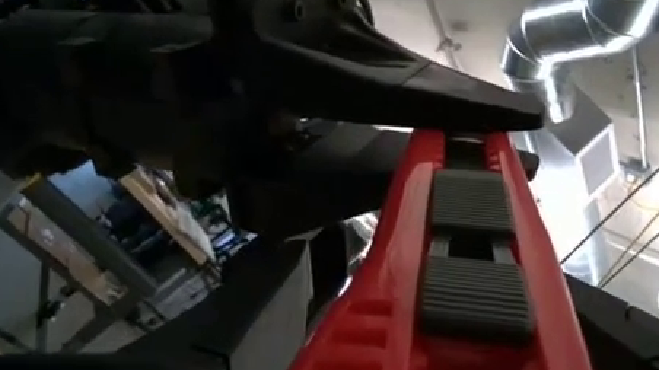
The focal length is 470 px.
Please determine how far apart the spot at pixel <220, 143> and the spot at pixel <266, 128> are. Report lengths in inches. 0.6 inches
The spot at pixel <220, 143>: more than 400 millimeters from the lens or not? No
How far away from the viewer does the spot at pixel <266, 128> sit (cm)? 15.9 centimeters
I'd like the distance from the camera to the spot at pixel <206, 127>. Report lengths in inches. 6.3 inches
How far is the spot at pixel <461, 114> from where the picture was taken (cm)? 12.4 centimeters
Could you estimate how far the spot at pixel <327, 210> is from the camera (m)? 0.147 meters
